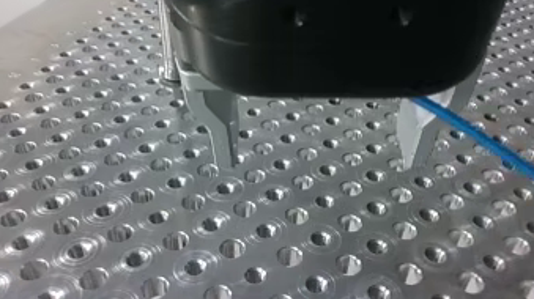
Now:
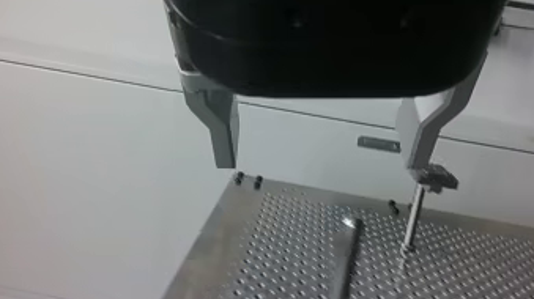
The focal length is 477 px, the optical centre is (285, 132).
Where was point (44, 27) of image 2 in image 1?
out of view
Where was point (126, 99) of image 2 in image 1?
out of view
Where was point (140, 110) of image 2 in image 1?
out of view
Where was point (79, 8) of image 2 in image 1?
out of view
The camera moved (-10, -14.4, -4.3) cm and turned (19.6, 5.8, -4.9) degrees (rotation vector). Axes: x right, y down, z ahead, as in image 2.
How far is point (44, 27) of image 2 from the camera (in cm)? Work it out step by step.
Match in image 1: out of view, so can't triangulate
Estimated depth ≈ 145.0 cm
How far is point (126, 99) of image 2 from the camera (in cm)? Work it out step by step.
Match in image 1: out of view, so can't triangulate
Estimated depth ≈ 122.3 cm
